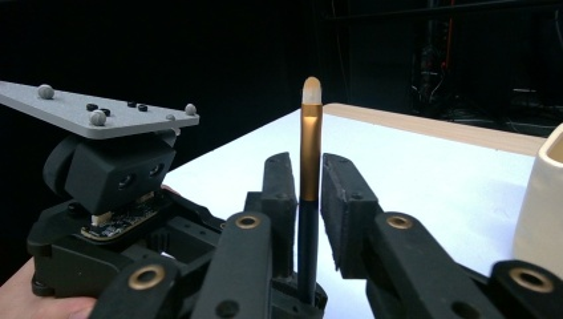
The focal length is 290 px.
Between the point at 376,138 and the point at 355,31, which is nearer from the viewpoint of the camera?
the point at 376,138

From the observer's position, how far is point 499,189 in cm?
33.2

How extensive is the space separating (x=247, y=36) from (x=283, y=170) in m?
1.46

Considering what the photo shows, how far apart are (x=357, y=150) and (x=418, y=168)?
102 mm

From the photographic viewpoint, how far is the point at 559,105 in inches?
62.27

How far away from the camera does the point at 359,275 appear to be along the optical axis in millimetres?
82

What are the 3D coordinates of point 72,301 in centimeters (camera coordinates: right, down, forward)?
(-8.7, 5.9, 11.9)

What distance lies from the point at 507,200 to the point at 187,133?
119.1cm

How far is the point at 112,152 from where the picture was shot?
4.76 inches

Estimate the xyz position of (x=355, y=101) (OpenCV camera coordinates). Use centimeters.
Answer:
(44.2, -34.1, 171.7)

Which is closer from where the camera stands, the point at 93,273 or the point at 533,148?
the point at 93,273

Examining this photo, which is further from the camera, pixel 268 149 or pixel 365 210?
pixel 268 149

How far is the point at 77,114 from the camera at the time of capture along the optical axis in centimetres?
11.3

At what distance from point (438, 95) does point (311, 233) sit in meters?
2.14

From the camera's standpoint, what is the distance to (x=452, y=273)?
5.4 centimetres

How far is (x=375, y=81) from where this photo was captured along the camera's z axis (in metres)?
1.61

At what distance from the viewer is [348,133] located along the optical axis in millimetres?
534

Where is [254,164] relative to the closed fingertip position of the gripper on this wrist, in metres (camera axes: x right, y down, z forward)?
(-0.055, 0.002, 0.386)

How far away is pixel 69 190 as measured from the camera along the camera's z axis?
0.409 feet

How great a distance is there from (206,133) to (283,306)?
130.9cm

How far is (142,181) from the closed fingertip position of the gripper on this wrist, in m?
0.08

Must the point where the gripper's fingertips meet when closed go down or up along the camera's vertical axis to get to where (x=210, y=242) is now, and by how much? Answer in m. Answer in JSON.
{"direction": "down", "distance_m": 0.037}

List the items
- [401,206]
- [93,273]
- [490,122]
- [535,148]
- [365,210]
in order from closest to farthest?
[365,210] → [93,273] → [401,206] → [535,148] → [490,122]

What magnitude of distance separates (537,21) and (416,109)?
2.280 ft

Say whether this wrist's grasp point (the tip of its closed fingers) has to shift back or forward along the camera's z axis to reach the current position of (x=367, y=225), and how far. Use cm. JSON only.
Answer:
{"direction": "back", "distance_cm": 3.6}

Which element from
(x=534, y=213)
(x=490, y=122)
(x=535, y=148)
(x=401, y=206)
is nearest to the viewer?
(x=534, y=213)

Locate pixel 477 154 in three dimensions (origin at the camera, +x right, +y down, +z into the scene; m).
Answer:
(0.274, -0.006, 0.400)
